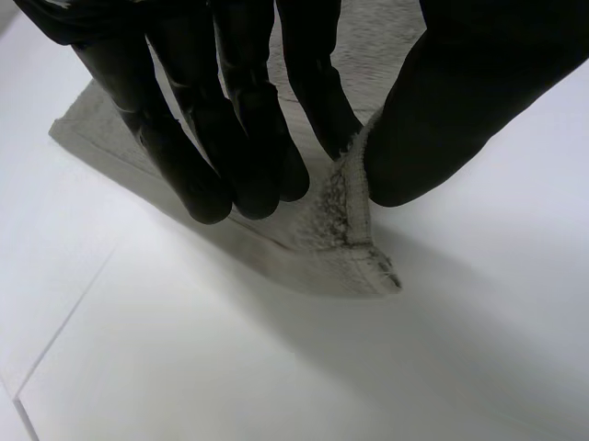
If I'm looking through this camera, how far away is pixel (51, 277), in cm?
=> 27.4
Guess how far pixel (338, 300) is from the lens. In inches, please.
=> 8.2
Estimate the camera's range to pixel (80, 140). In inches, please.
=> 12.9
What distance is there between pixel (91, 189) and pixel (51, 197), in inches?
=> 2.0
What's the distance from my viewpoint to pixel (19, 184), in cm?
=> 34.8
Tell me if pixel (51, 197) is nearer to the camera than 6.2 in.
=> no
